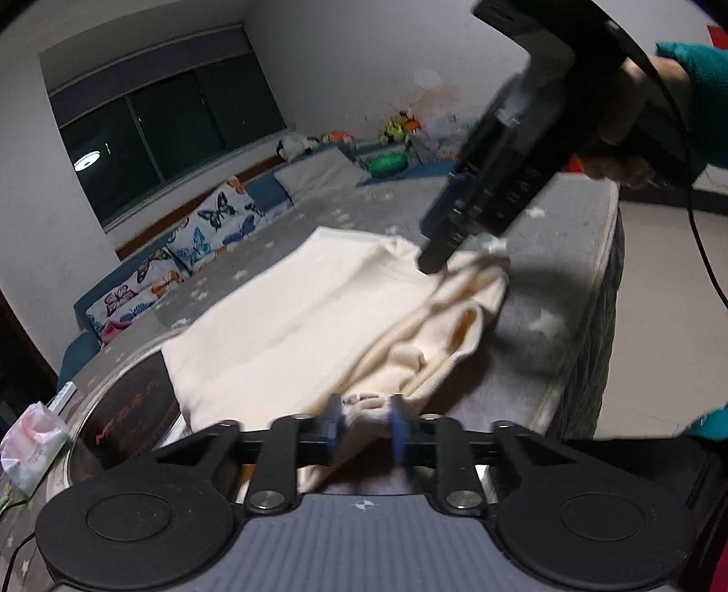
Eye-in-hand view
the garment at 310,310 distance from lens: 27.2 cm.
